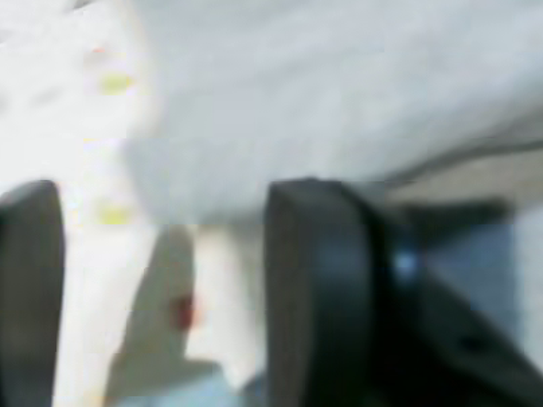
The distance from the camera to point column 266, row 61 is 16.8 cm.
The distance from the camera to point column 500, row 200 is 13.7 cm.
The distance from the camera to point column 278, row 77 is 16.5 cm.
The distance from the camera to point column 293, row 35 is 16.5 cm.
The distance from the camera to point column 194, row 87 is 17.6 cm.
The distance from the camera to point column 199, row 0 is 18.0 cm.
